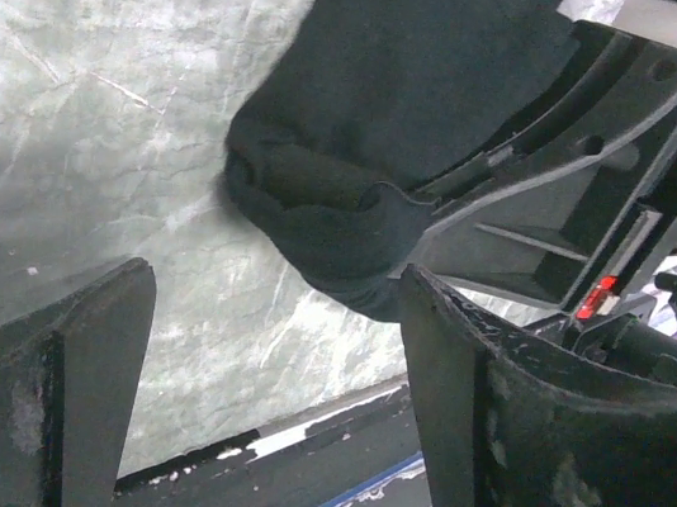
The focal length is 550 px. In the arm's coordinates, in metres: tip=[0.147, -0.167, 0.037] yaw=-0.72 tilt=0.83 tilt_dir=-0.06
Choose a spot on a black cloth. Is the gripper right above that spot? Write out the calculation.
Black cloth: at (434, 44)
Going straight down, the gripper lands at: (211, 230)
Gap right in the image ≈ 0.088 m
Gap up in the image ≈ 0.051 m
Image right, in the arm's axes = (cos(yaw), sin(yaw)) = (cos(-0.72), sin(-0.72)) = (0.752, -0.659)
Image up, in the arm's axes = (-sin(yaw), cos(yaw)) = (0.659, 0.752)
Move = gap right × image right + gap up × image up = 0.088 × (0.752, -0.659) + 0.051 × (0.659, 0.752) = (0.100, -0.020) m
Goal = tip + move = (0.147, -0.167) + (0.100, -0.020) = (0.247, -0.187) m
Distance to move = √(0.100² + (-0.020)²) = 0.102 m
Lined up (within 0.02 m)? 0.102 ≥ 0.02, so no
